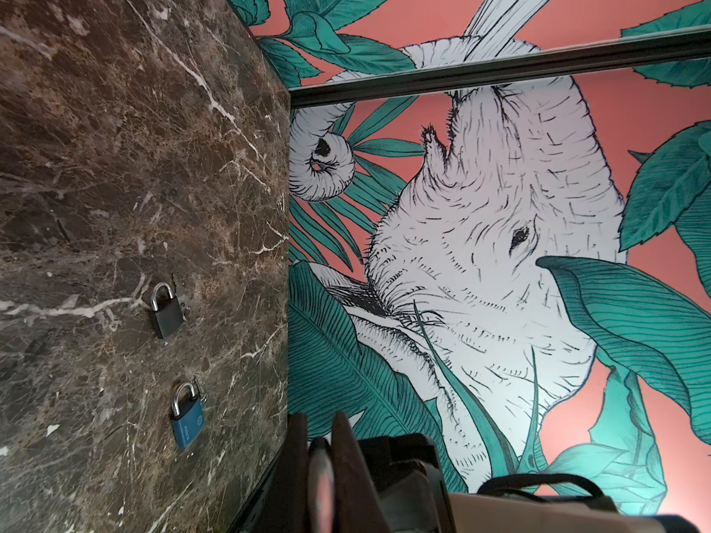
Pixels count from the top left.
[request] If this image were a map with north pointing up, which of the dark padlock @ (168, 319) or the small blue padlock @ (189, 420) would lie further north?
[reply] the dark padlock
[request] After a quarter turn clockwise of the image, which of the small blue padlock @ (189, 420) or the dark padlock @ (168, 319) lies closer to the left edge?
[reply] the small blue padlock
